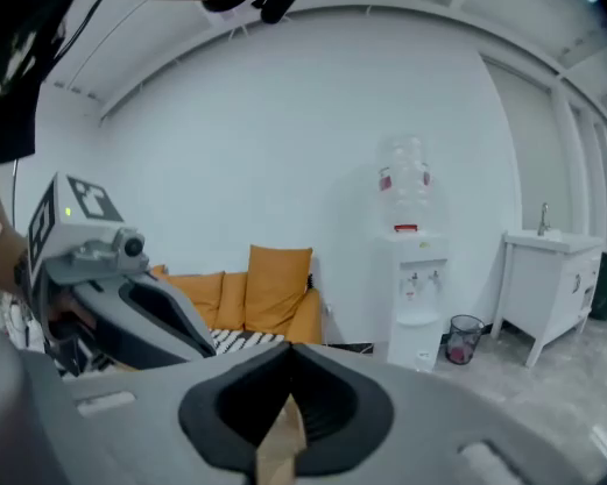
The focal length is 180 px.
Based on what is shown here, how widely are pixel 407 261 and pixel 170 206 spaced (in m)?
1.786

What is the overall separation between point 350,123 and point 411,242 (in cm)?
86.6

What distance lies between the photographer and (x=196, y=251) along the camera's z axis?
1.295 meters

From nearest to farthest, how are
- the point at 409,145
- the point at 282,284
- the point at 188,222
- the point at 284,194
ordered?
the point at 409,145 < the point at 282,284 < the point at 284,194 < the point at 188,222

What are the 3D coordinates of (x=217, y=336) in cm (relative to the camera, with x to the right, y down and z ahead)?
(-49.9, 55.0, 86.6)

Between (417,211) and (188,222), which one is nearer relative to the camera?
(417,211)

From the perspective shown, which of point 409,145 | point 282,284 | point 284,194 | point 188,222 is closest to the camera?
point 409,145

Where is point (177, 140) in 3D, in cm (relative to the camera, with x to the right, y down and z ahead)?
(-109.9, -95.2, 124.5)

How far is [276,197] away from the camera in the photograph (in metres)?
1.174

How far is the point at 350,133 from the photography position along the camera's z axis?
1.071 metres

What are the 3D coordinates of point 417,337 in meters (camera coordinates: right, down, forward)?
(0.624, 0.496, 0.786)

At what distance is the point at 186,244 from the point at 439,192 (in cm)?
194.5

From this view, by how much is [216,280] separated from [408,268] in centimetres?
116.3

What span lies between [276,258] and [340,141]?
878mm

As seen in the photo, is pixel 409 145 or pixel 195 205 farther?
pixel 195 205

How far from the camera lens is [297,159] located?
1133 mm

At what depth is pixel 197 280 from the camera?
113.4 centimetres

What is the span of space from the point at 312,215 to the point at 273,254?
0.360 metres

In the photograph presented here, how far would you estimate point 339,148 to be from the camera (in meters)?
1.090

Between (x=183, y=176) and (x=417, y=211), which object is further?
(x=183, y=176)

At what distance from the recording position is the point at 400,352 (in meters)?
0.804

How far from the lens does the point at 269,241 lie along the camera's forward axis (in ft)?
3.954

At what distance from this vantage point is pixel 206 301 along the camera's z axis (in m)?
1.046
